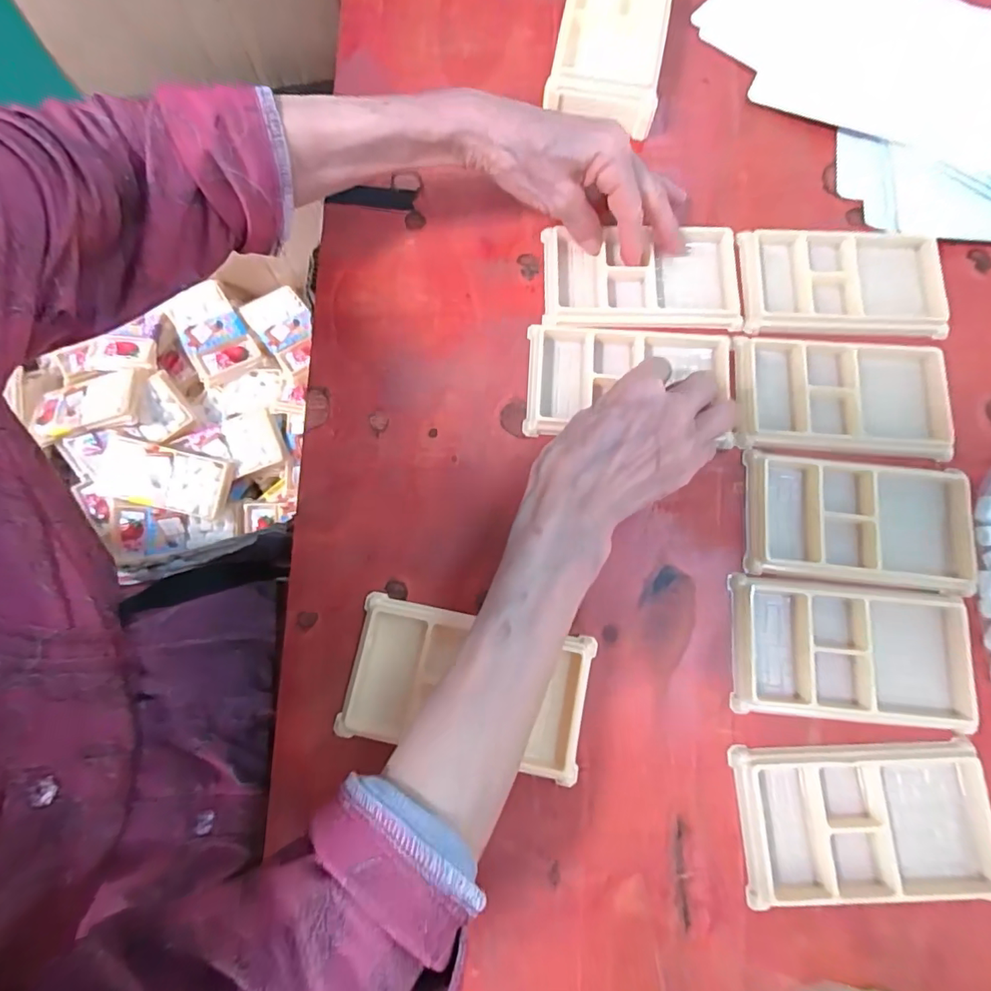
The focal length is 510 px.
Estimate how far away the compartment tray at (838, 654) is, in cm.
30.1
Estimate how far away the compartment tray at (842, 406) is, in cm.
33.8
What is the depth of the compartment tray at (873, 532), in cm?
31.8
